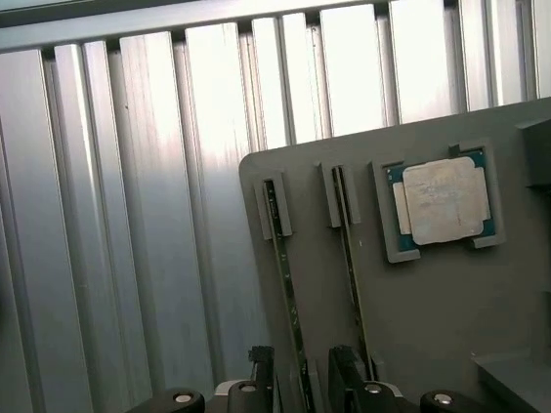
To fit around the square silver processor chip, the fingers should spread 49 mm.
